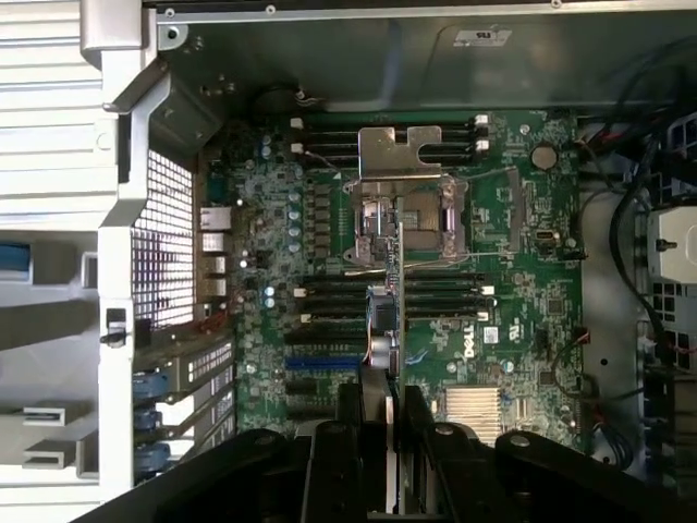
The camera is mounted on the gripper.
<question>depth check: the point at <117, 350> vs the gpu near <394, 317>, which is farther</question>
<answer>the point at <117, 350></answer>
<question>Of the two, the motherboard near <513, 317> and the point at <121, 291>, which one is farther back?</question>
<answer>the motherboard near <513, 317></answer>
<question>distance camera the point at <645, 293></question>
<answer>13.8 inches</answer>
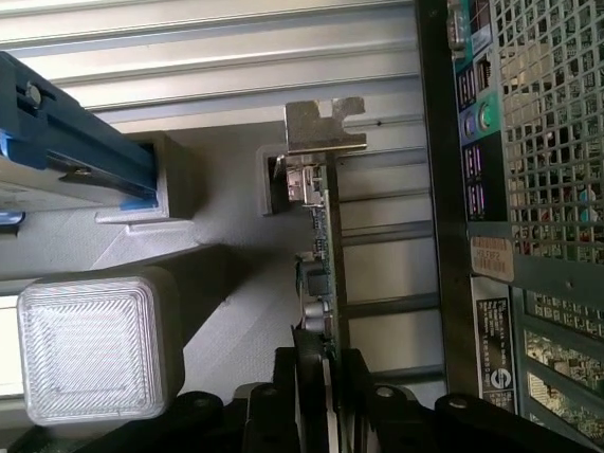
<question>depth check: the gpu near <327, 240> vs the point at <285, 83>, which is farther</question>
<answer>the point at <285, 83></answer>
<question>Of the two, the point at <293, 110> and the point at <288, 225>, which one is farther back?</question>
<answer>the point at <288, 225></answer>
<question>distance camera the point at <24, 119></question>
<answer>3.5 inches</answer>
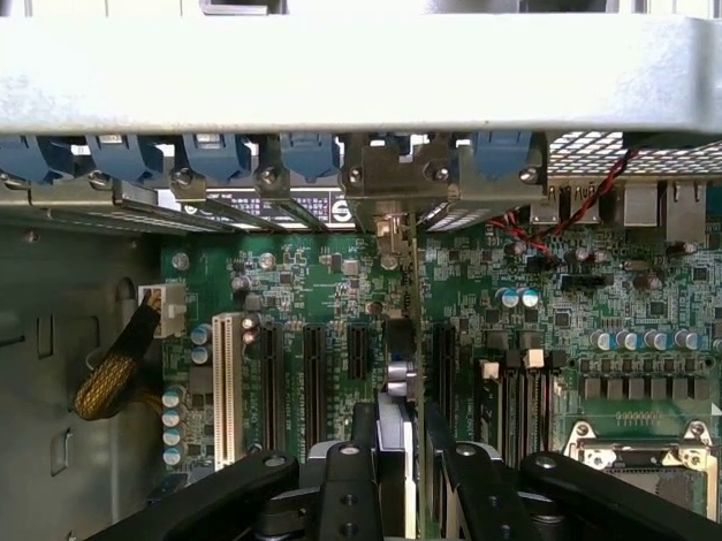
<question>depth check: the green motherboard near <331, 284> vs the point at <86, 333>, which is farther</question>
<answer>the green motherboard near <331, 284></answer>
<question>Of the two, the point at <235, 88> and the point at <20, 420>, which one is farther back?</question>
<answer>the point at <20, 420></answer>
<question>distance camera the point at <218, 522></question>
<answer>3.3 inches</answer>
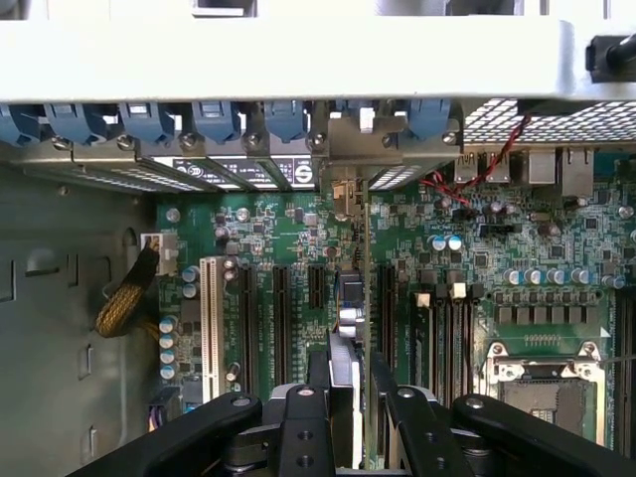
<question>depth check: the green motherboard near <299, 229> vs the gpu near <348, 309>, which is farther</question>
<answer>the green motherboard</answer>
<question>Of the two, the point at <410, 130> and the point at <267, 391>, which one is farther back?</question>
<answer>the point at <267, 391></answer>
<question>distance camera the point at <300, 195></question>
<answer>9.1 inches</answer>
